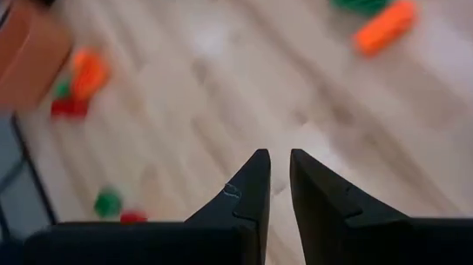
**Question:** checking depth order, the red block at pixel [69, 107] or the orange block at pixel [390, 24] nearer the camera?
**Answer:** orange block

